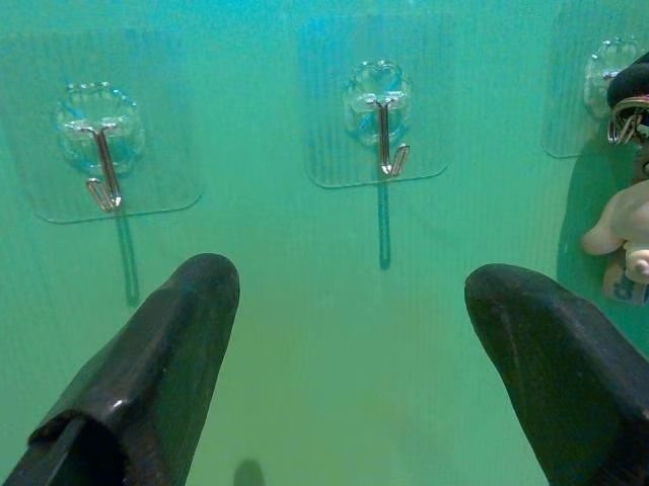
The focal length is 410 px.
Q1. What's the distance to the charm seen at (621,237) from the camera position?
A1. 0.162 metres.

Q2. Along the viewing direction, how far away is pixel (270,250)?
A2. 0.149 metres.

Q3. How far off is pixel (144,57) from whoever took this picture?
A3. 0.121 metres.

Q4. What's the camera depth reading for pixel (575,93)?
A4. 0.154 metres.

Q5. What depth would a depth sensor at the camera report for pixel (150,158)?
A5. 0.130 metres.

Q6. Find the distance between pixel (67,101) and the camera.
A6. 0.121 metres.

